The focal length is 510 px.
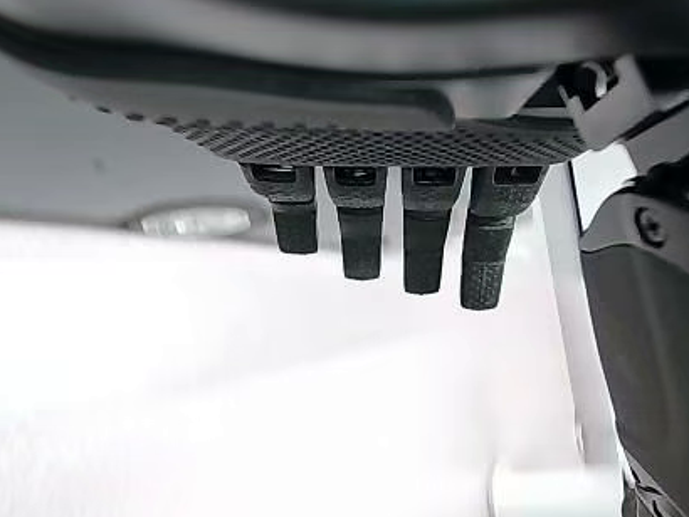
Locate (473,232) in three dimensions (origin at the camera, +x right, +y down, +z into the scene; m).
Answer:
(0.039, -0.008, 0.152)

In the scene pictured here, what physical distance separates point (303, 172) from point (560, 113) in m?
0.065

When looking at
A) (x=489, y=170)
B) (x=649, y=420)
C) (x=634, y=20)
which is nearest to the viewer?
(x=634, y=20)

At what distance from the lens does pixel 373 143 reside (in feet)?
0.276

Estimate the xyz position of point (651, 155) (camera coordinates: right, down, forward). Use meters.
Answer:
(0.036, -0.012, 0.059)

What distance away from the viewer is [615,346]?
74 millimetres

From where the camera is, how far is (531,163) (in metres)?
0.090

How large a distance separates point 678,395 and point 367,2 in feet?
0.203

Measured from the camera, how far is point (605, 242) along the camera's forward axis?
0.069m

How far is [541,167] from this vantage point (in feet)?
0.335

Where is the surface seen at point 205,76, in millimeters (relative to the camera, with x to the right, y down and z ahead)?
(-15, -20, 60)

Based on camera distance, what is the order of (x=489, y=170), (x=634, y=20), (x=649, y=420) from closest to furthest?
(x=634, y=20) → (x=649, y=420) → (x=489, y=170)

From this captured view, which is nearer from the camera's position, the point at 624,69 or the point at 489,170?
the point at 624,69

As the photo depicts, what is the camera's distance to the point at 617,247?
6.7cm

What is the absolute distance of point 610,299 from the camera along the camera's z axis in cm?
7.1

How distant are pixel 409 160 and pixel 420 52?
37mm

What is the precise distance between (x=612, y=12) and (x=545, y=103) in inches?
0.83

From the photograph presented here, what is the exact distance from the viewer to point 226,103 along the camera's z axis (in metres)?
0.065

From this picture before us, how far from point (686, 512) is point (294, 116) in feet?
0.272

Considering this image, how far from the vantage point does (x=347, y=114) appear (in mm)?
66

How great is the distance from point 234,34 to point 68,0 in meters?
0.015

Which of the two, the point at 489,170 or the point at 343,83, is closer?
the point at 343,83
